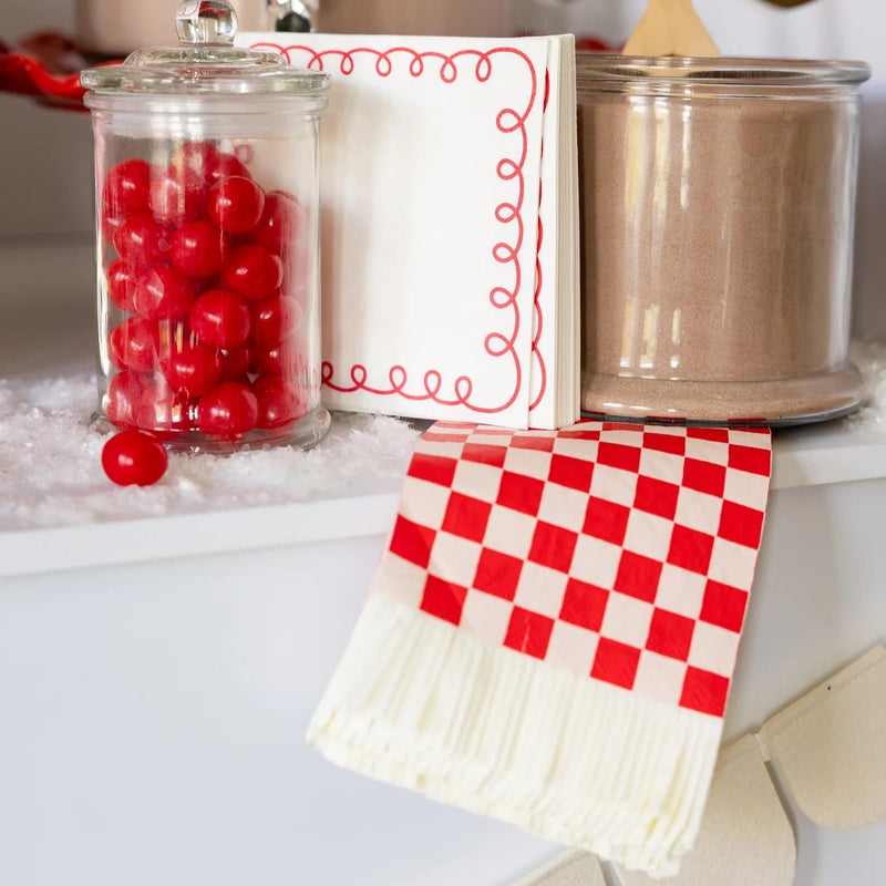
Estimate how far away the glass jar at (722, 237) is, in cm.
75.0
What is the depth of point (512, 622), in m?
0.694
